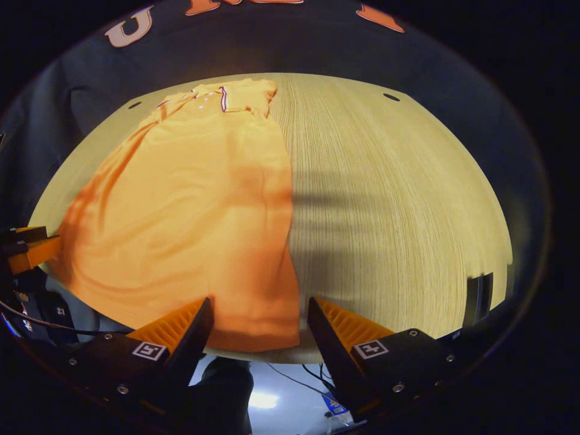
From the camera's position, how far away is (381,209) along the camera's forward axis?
0.179 meters

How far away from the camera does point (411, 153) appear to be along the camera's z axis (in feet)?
0.786

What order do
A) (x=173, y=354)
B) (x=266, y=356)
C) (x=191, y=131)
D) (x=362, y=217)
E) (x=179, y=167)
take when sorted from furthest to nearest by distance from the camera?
(x=191, y=131) > (x=179, y=167) > (x=362, y=217) > (x=266, y=356) > (x=173, y=354)

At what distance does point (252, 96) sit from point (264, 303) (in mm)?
380

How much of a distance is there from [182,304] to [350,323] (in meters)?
0.122

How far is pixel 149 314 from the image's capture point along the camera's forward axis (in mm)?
108

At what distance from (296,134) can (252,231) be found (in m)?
0.169

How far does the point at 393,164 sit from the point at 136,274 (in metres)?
0.317

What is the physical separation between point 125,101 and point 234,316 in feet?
3.079

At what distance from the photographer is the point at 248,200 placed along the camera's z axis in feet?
0.565

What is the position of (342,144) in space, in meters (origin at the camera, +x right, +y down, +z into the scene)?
(0.073, -0.108, 0.234)

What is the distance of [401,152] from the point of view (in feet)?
0.778

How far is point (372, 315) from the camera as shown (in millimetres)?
126

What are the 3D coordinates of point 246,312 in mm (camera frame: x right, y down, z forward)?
(-28, 77, 122)

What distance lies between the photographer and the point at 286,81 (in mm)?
414

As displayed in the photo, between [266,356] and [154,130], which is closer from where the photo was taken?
[266,356]

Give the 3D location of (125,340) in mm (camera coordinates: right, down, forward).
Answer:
(-75, 69, 49)

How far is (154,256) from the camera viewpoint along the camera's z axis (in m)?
0.135

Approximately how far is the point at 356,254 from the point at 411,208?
95mm

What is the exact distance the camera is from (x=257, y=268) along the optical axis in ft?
0.460

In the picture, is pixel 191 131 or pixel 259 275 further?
pixel 191 131

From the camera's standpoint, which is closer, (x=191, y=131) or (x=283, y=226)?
(x=283, y=226)

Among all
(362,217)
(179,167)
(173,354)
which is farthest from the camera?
(179,167)
